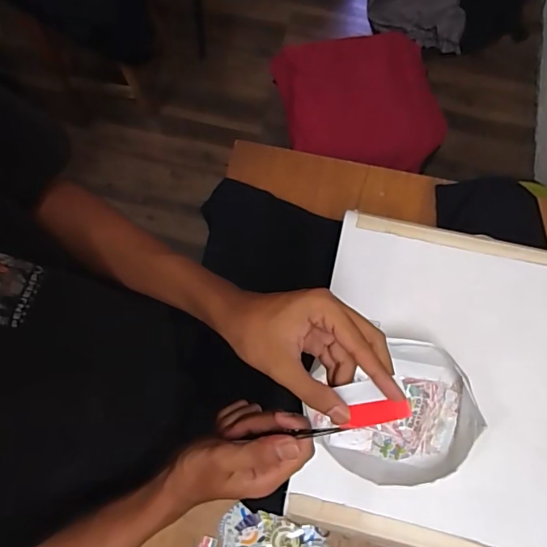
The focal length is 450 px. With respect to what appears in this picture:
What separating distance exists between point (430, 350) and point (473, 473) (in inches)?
6.49

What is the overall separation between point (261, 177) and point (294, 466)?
0.552 metres

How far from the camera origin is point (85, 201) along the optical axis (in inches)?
16.11

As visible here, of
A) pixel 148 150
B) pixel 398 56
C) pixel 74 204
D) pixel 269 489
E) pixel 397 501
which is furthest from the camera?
pixel 148 150

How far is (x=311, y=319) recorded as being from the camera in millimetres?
346

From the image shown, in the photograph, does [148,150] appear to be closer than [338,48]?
No

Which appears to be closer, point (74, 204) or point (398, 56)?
point (74, 204)

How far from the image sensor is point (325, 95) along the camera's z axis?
1150 millimetres

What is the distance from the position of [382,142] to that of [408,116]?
88mm

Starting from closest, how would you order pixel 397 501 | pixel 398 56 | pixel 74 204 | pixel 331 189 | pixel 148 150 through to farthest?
pixel 74 204, pixel 397 501, pixel 331 189, pixel 398 56, pixel 148 150

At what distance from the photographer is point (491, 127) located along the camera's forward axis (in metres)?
1.749

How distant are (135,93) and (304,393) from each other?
1538mm

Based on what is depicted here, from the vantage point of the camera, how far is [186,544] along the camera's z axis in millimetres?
675

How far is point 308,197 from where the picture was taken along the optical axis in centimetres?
81.7

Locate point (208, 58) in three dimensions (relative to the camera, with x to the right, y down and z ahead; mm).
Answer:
(-266, -876, 1846)

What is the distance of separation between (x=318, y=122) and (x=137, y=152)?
2.734 ft

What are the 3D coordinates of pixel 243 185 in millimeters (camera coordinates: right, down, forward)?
(-52, -154, 794)

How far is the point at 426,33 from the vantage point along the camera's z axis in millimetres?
1829

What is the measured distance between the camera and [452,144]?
1725 mm

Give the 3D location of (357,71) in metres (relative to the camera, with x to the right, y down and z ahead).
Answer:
(0.209, -0.503, 1.129)

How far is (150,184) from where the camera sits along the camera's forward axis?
1672mm

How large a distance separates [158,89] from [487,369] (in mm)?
1547
